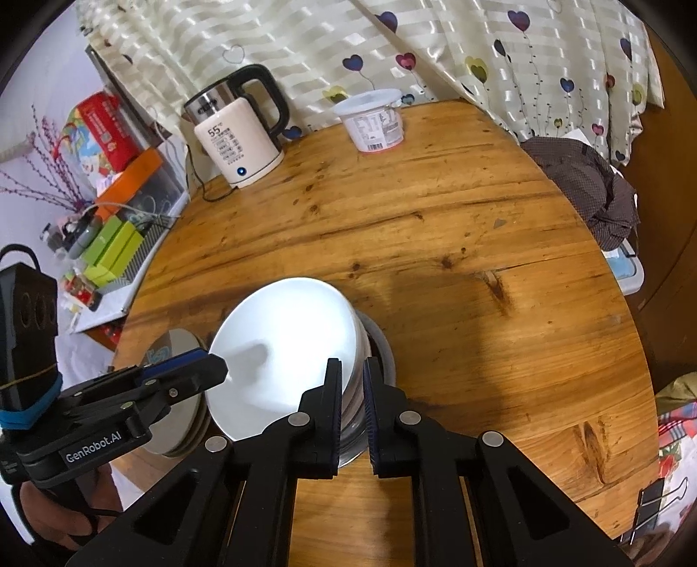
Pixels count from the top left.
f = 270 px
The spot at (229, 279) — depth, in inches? 13.4 inches, roughly.
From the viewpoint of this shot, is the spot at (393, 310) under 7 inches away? No.
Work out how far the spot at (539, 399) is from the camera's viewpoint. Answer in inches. Roughly 5.6 inches from the viewpoint.
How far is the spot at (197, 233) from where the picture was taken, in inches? Close to 18.6 inches.
